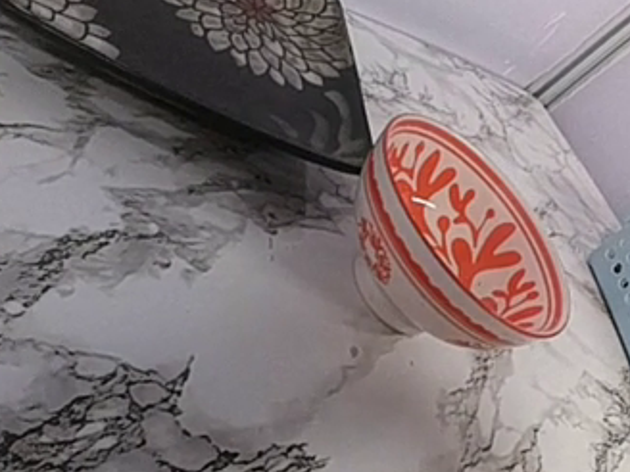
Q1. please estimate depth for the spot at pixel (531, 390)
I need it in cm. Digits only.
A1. 32.9

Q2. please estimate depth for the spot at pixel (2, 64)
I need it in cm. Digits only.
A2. 23.2

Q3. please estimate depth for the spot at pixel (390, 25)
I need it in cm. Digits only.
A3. 58.7

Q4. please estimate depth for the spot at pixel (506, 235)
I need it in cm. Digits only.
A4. 31.3

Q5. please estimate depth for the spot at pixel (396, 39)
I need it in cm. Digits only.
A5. 53.0

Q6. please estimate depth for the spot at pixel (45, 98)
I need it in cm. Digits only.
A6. 23.6

